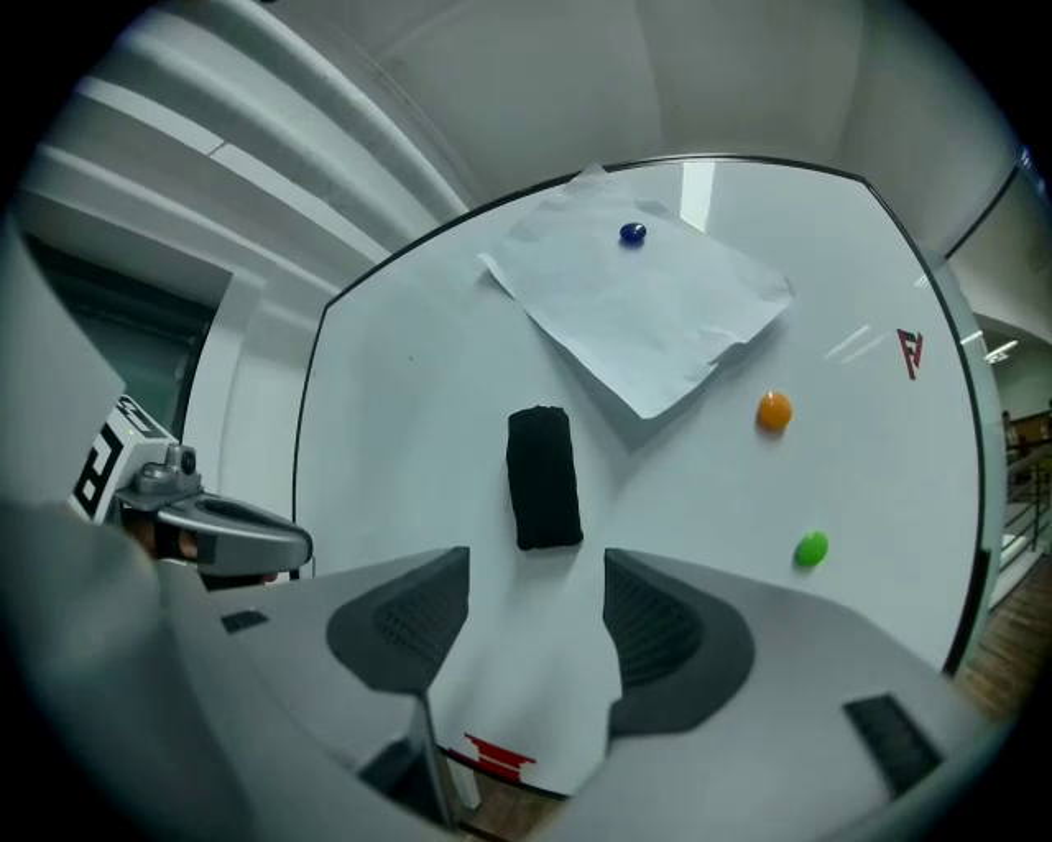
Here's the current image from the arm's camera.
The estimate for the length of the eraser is 11.0 cm.
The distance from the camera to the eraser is 18.7 cm.
